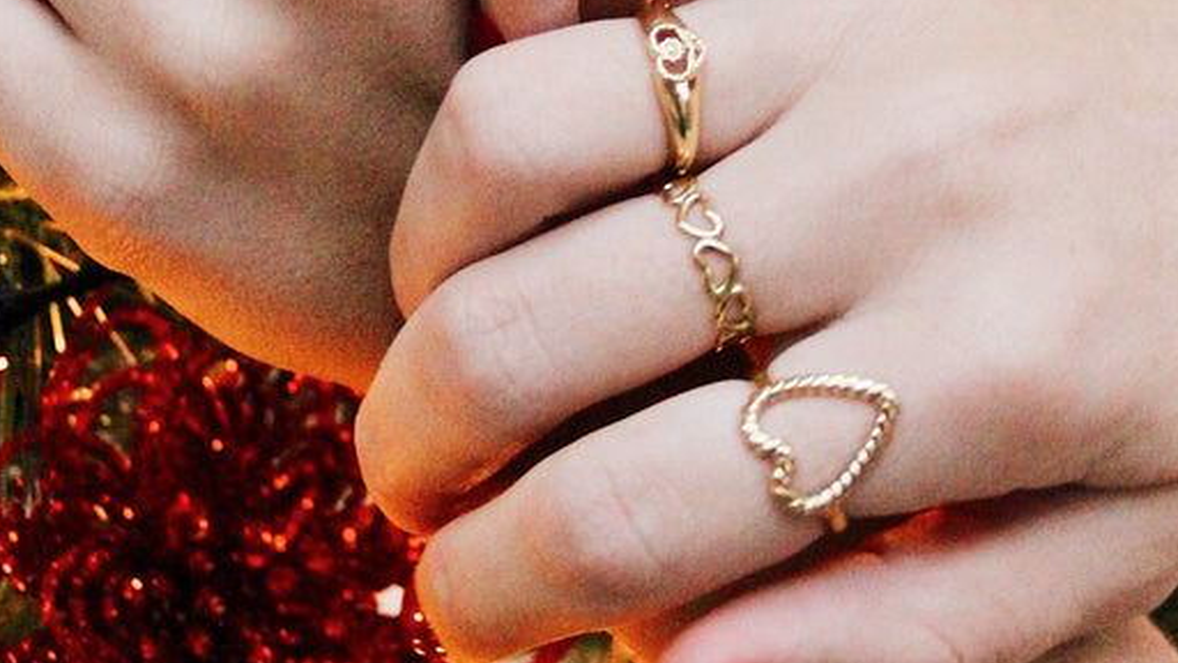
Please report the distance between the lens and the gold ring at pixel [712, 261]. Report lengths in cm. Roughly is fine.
33 centimeters
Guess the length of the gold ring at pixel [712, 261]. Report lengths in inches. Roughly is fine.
1 inch
